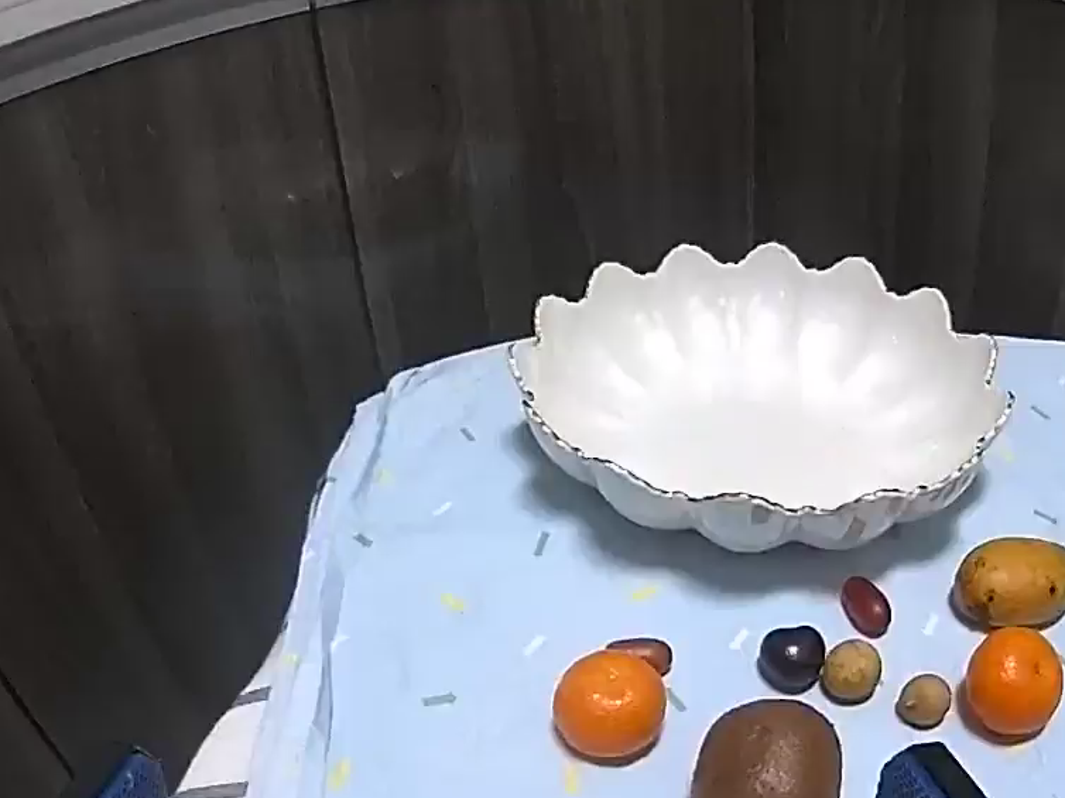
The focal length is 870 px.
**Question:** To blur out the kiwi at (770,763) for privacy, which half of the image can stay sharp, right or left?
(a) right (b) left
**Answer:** b

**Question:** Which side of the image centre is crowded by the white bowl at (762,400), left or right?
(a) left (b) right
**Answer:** b

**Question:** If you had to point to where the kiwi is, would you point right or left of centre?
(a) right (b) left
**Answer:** a

